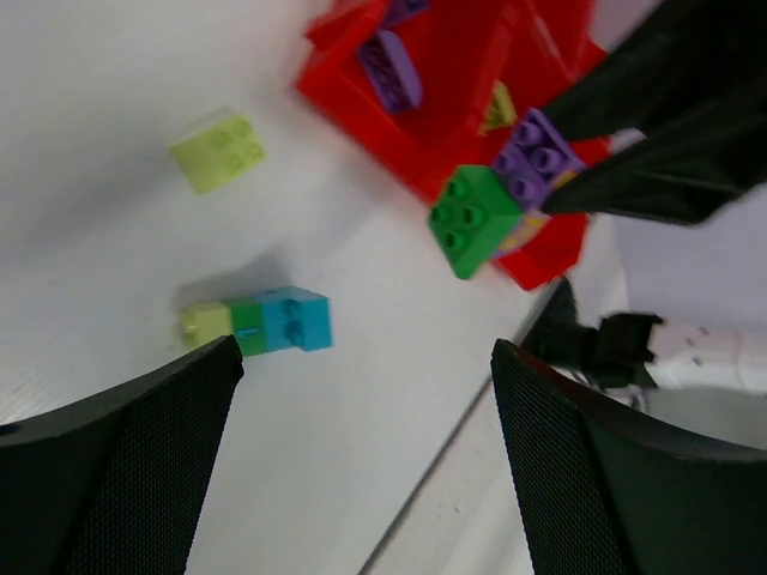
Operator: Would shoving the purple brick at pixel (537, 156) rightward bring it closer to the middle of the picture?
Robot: no
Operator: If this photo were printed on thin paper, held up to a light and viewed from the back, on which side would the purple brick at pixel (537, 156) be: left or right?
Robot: left
